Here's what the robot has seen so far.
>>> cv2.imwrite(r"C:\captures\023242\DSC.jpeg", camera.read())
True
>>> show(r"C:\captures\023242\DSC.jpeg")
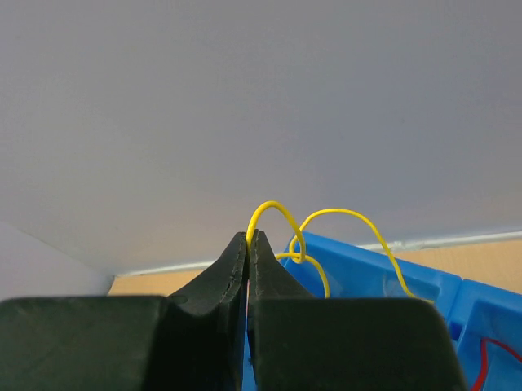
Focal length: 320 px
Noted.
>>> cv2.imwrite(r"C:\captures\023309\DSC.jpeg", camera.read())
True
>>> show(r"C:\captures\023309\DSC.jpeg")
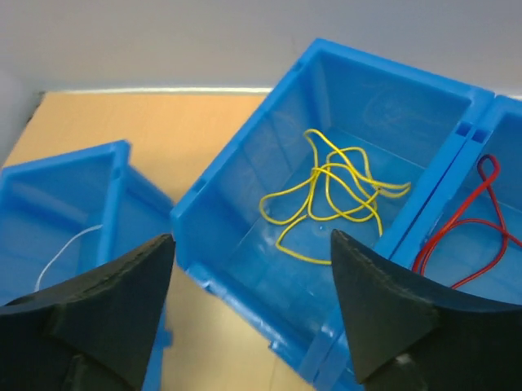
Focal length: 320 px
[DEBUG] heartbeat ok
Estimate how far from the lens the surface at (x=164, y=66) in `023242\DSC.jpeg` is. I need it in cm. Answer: About 24.8 cm.
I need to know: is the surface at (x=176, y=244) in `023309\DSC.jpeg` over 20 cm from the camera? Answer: Yes.
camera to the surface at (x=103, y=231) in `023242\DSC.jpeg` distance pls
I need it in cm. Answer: I'd estimate 54.0 cm.
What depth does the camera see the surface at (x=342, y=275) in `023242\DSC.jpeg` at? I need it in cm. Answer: I'd estimate 32.1 cm.
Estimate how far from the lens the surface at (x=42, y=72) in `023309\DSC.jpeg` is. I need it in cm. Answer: The camera is 52.6 cm from the surface at (x=42, y=72) in `023309\DSC.jpeg`.
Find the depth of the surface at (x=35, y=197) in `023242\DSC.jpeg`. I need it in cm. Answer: Depth: 48.9 cm.
